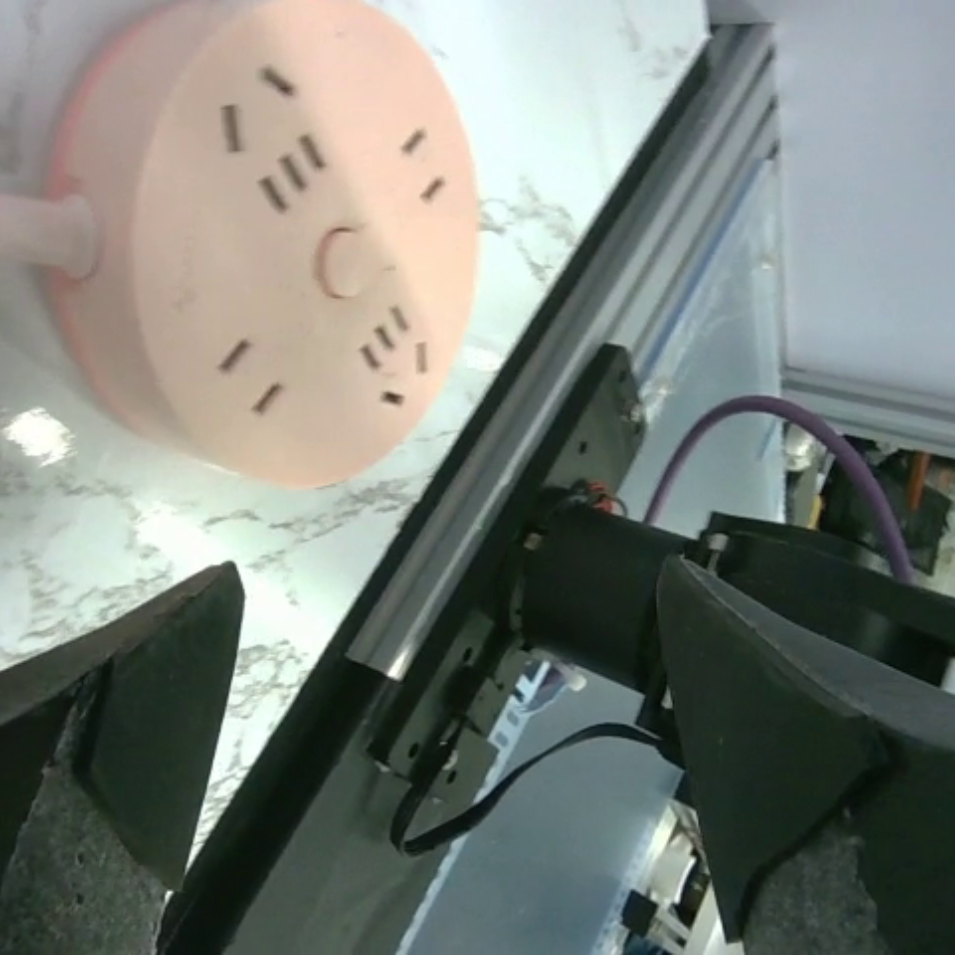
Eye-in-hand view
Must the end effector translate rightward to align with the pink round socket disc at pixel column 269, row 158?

No

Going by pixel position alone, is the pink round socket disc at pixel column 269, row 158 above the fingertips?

Yes

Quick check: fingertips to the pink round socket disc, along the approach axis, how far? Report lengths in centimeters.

5.6

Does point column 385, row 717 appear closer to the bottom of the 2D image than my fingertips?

Yes

